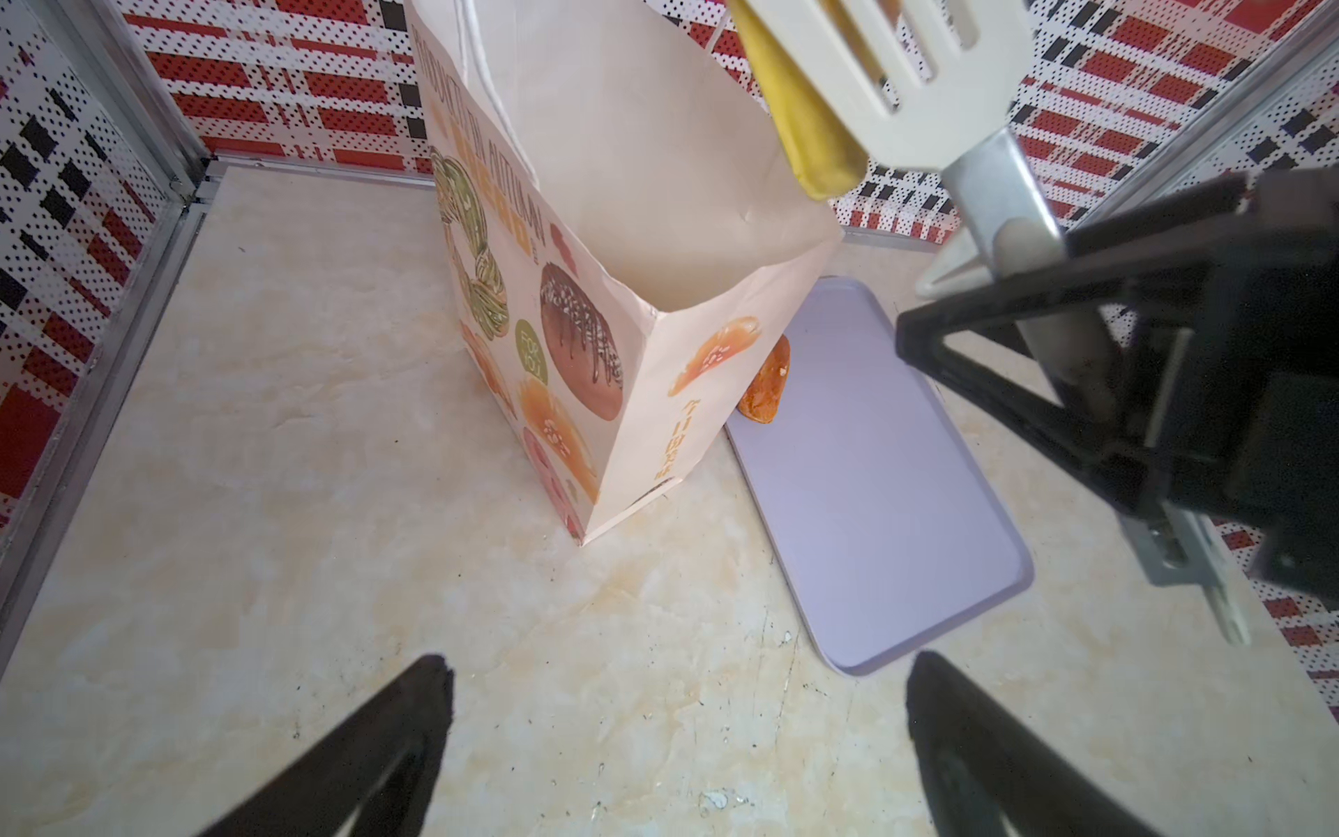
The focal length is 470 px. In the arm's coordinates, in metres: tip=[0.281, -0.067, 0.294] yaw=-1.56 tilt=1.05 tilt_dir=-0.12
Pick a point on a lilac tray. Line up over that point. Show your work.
Lilac tray: pixel (890, 527)
Spot straight below the gripper: (583, 721)
Error right in the image: about 0.280 m
Error up in the image: about 0.150 m
Image right, in the arm's axes = (cos(yaw), sin(yaw)) = (cos(-1.56), sin(-1.56)) = (0.011, -1.000)
Image up, in the arm's axes = (-sin(yaw), cos(yaw)) = (1.000, 0.011)
Move = error right * image right + error up * image up = 0.280 * (0.011, -1.000) + 0.150 * (1.000, 0.011) = (0.153, -0.278) m
Target = tip + move = (0.281, -0.067) + (0.153, -0.278) = (0.434, -0.345) m
Distance to move = sqrt(0.153^2 + (-0.278)^2) = 0.317 m
Lined up before the move (within 0.02 m)? 0.317 >= 0.02, so no
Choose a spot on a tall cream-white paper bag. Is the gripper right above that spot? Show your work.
Tall cream-white paper bag: pixel (708, 254)
Spot straight below the gripper: (583, 721)
Error right in the image: about 0.045 m
Error up in the image: about 0.238 m
Image right, in the arm's axes = (cos(yaw), sin(yaw)) = (cos(-1.56), sin(-1.56)) = (0.011, -1.000)
Image up, in the arm's axes = (-sin(yaw), cos(yaw)) = (1.000, 0.011)
Move = error right * image right + error up * image up = 0.045 * (0.011, -1.000) + 0.238 * (1.000, 0.011) = (0.238, -0.042) m
Target = tip + move = (0.281, -0.067) + (0.238, -0.042) = (0.519, -0.109) m
Distance to move = sqrt(0.238^2 + (-0.042)^2) = 0.242 m
Lined up (within 0.02 m)? 0.242 >= 0.02, so no
